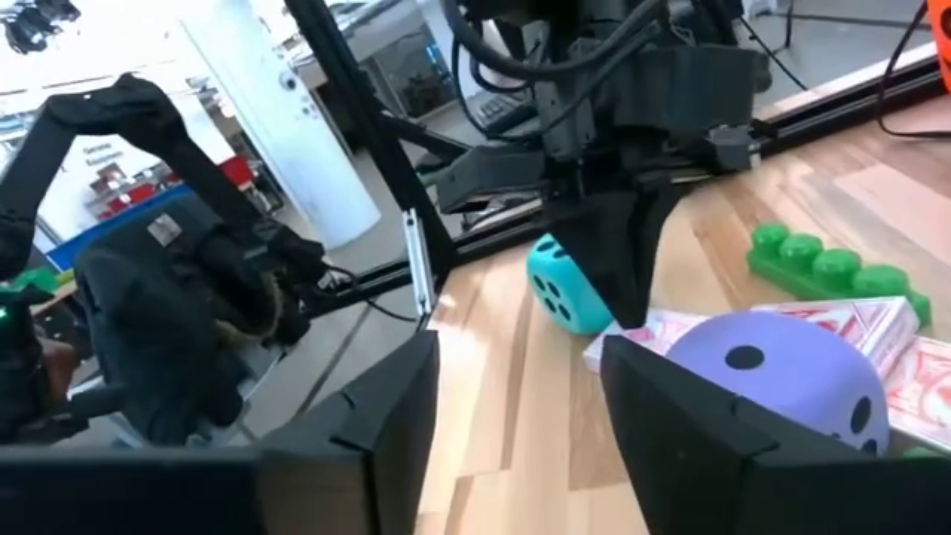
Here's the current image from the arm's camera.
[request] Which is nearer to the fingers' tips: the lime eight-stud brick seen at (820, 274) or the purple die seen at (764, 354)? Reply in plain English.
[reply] The purple die is the closer one.
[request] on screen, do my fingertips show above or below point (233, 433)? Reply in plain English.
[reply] The fingertips appear above point (233, 433) in the image.
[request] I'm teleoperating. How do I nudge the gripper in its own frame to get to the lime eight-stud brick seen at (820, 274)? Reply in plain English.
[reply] It's 22.1 centimetres to the right, 6.0 centimetres down and 20.6 centimetres forward.
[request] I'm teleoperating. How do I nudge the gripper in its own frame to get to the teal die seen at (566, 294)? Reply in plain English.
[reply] Measured from the fingertips in the gripper's frame, the teal die seen at (566, 294) lies 6.4 centimetres to the right, 10.6 centimetres down and 27.6 centimetres forward.
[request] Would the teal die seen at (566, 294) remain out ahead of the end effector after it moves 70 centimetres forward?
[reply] no
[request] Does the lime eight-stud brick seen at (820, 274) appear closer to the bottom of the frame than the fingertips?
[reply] No.
